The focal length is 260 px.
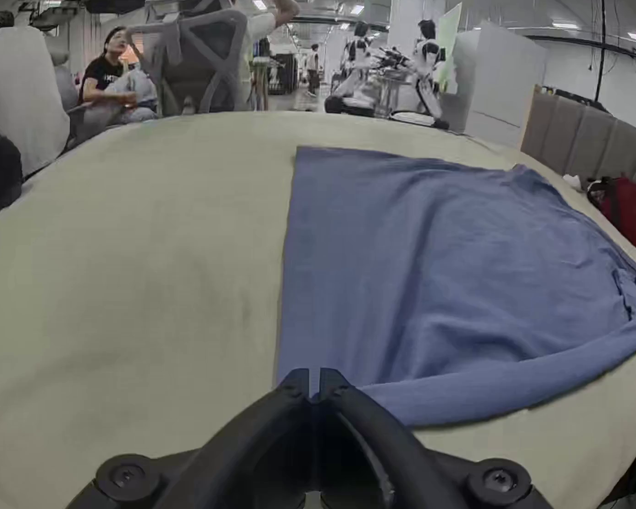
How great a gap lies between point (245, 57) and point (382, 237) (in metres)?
1.138

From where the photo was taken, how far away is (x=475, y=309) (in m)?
0.171

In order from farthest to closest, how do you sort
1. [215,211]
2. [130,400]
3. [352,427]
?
[215,211]
[130,400]
[352,427]

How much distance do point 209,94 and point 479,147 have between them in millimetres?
1122

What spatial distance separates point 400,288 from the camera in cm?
18.8

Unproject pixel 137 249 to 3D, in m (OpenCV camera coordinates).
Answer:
(-0.169, -0.006, 0.208)

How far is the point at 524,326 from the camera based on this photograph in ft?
0.513

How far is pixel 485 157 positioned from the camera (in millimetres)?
667

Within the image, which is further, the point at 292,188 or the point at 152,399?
the point at 292,188

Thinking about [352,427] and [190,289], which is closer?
[352,427]

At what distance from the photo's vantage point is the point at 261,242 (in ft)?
0.743

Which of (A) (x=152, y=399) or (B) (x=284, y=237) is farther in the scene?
(B) (x=284, y=237)

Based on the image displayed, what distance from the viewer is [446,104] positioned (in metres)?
3.047

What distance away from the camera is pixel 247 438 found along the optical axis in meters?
0.062

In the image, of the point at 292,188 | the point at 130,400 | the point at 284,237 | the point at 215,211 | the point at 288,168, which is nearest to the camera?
the point at 130,400

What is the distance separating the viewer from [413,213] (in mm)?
279

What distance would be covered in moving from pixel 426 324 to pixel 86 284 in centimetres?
27.2

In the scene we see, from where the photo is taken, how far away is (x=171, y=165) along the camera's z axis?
39.5 cm

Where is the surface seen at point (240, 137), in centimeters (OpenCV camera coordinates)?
(-18.0, -27.5, 55.4)

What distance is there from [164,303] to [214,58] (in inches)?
43.18

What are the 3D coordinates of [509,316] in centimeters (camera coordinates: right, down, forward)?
(14.9, 4.7, 16.4)

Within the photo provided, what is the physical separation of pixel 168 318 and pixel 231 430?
11.6 cm

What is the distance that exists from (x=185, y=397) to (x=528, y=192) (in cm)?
63.4
